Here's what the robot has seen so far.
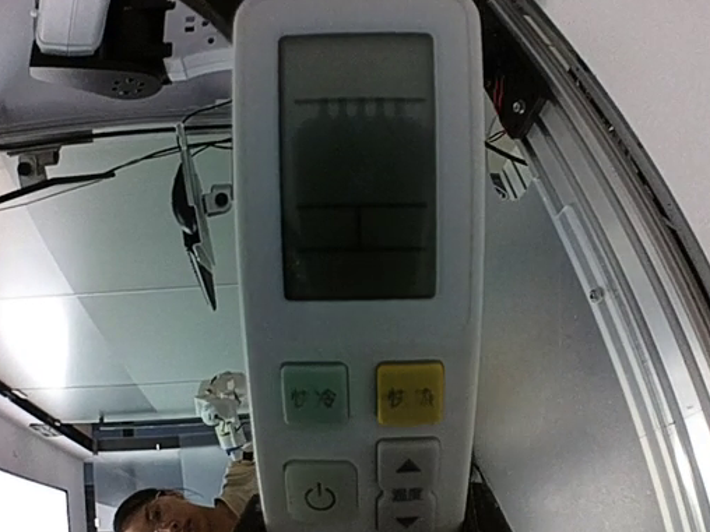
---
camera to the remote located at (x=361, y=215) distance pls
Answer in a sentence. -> The camera is 64 mm from the remote located at (x=361, y=215).
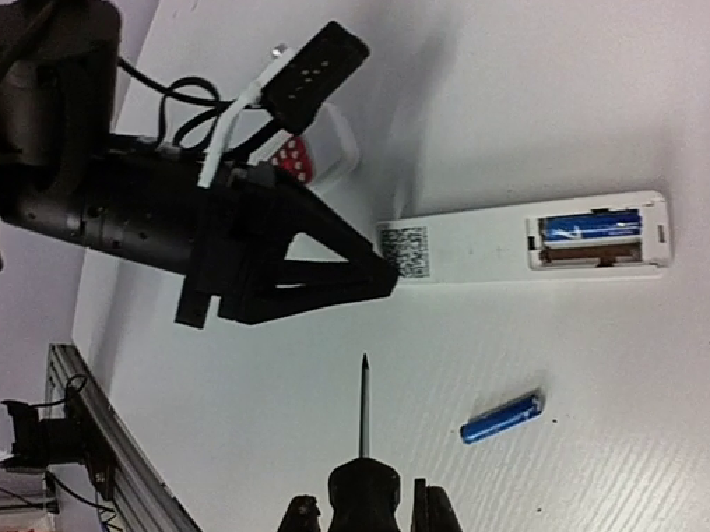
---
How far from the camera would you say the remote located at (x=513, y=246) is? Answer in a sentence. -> It's 208 mm away.
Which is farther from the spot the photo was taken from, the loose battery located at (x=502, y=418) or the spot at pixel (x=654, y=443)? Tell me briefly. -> The loose battery located at (x=502, y=418), I'd say.
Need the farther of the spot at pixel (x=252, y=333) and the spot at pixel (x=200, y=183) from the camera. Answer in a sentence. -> My answer is the spot at pixel (x=252, y=333).
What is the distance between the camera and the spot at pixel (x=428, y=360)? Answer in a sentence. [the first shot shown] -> That's 67 mm.
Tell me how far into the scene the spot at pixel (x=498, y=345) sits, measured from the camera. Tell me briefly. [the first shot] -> Approximately 535 mm.
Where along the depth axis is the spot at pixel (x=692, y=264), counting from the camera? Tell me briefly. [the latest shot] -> About 170 mm.
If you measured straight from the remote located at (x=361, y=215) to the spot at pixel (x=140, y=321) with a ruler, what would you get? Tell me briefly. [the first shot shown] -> 2005 mm
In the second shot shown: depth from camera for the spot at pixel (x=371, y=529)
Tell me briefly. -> Somewhere near 85 mm.
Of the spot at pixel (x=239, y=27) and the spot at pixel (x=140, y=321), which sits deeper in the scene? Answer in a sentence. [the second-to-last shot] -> That would be the spot at pixel (x=140, y=321).
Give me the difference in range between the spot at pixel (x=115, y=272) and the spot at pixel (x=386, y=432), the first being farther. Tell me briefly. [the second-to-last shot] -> 1441 mm.
